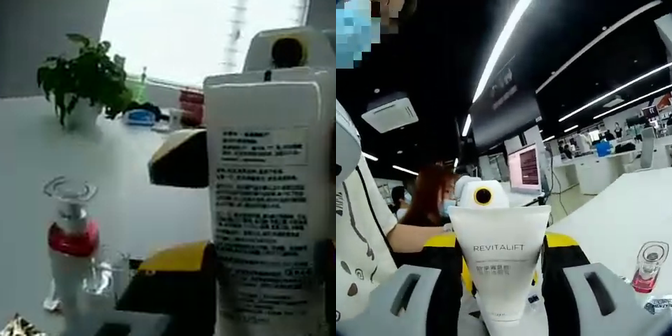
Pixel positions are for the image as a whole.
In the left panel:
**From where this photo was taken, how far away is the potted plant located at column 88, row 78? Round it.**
The camera is 39 inches from the potted plant located at column 88, row 78.

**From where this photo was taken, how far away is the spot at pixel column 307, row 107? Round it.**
The camera is 4 inches from the spot at pixel column 307, row 107.

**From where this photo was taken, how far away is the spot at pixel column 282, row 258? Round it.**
The camera is 4 inches from the spot at pixel column 282, row 258.

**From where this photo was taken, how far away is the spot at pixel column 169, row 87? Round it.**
The camera is 98 inches from the spot at pixel column 169, row 87.

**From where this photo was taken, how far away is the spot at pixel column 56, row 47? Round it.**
The camera is 99 inches from the spot at pixel column 56, row 47.

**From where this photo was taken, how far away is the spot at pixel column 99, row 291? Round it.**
The camera is 7 inches from the spot at pixel column 99, row 291.

